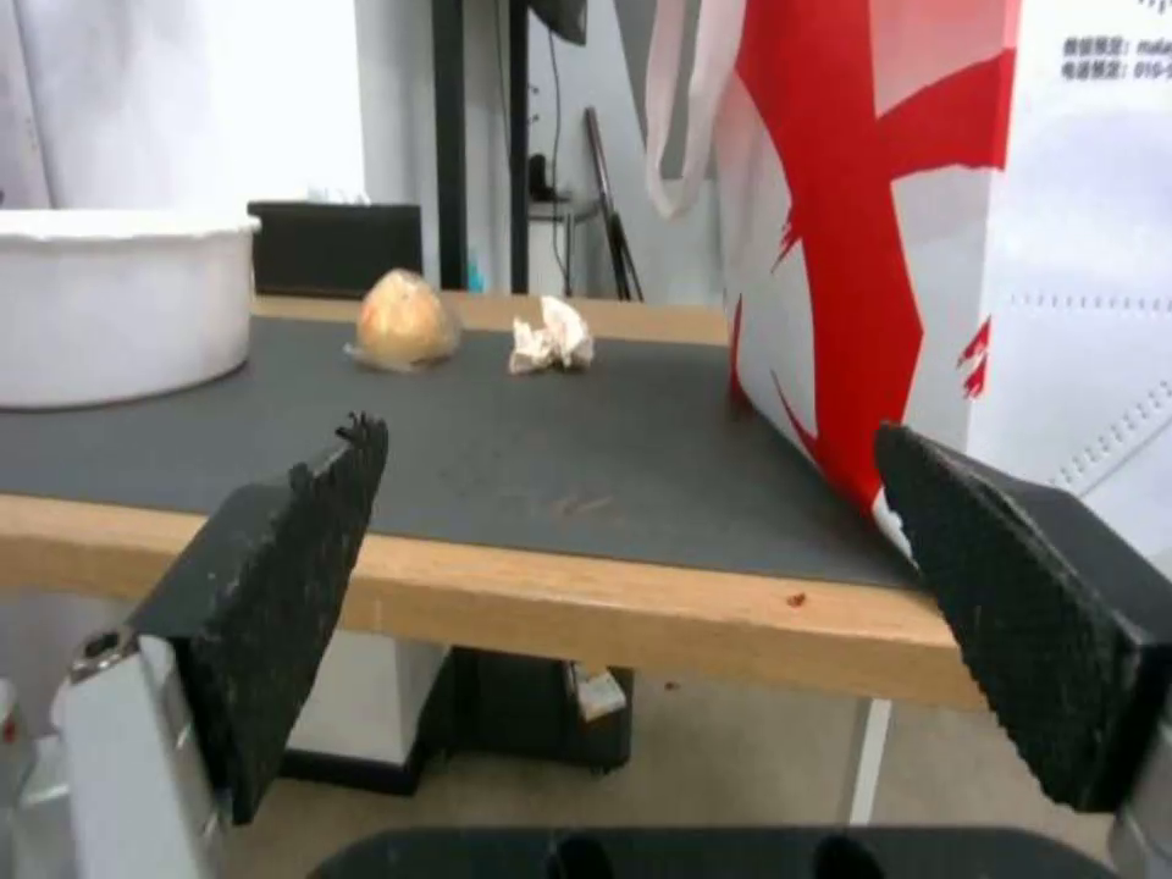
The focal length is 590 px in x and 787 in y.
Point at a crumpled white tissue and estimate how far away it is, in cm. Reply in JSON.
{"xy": [552, 336], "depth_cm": 53.2}
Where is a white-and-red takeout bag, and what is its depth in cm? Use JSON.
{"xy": [929, 220], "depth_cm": 22.4}
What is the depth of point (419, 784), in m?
1.225
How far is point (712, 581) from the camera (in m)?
0.256
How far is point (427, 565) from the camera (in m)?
0.264
